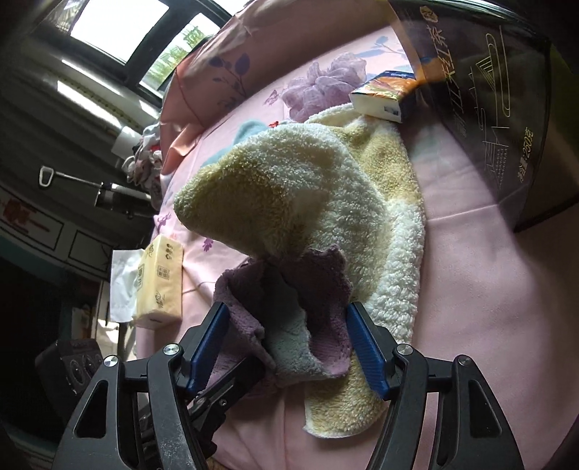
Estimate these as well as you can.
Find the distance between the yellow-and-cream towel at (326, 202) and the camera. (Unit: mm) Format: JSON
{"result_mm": 119}
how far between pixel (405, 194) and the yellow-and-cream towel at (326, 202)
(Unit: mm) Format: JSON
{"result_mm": 55}
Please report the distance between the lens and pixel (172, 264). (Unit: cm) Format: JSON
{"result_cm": 28.6}
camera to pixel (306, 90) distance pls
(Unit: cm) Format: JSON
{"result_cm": 21.1}
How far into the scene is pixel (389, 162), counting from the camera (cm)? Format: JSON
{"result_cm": 14.5}
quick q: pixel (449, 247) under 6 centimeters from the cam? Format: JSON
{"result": false}
